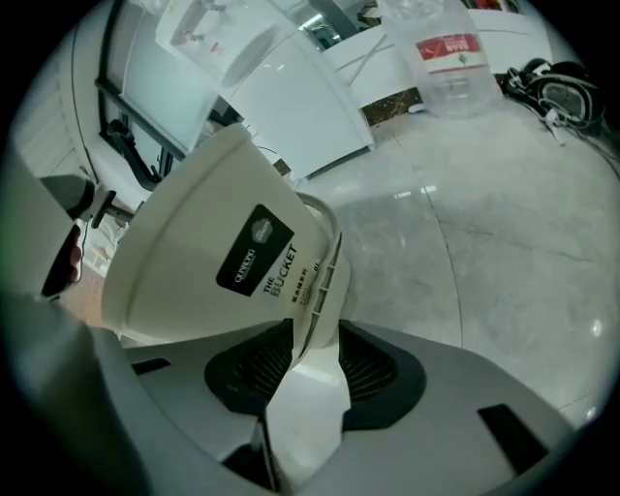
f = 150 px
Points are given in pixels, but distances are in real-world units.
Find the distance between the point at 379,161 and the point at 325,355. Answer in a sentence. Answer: In the real scene, the point at 379,161 and the point at 325,355 are separated by 456 mm, point to point.
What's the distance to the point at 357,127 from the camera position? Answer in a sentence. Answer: Looking through the camera, the point at 357,127 is about 341 mm away.
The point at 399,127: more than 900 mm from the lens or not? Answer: Nope
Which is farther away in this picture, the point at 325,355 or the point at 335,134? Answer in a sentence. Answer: Of the pair the point at 325,355 and the point at 335,134, the one farther out is the point at 335,134.
